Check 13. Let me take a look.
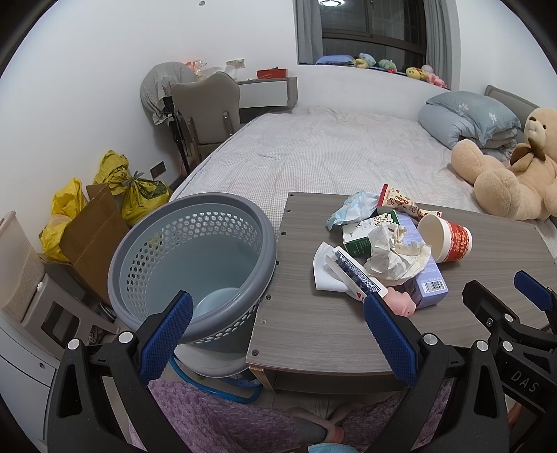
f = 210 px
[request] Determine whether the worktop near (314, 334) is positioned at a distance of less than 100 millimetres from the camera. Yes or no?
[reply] No
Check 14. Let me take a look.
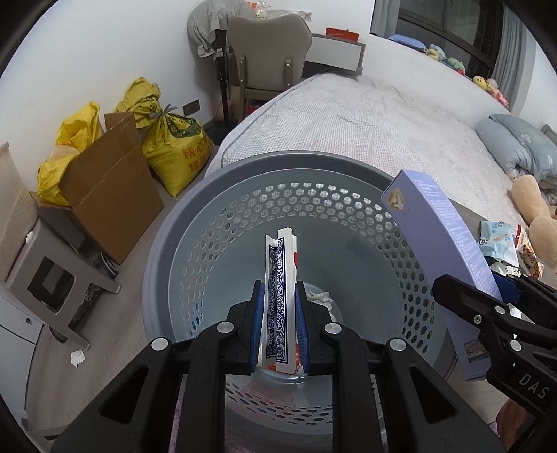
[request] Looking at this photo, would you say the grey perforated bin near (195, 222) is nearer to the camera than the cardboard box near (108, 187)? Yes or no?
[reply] Yes
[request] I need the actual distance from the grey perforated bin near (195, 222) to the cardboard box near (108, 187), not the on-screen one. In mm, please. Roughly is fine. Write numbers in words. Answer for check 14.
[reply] Seven hundred seventeen millimetres
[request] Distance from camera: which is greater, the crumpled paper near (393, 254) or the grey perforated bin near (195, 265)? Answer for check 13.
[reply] The grey perforated bin
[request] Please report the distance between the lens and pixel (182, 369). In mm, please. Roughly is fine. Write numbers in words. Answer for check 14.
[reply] Sixty-one millimetres
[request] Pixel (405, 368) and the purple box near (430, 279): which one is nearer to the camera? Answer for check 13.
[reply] Pixel (405, 368)
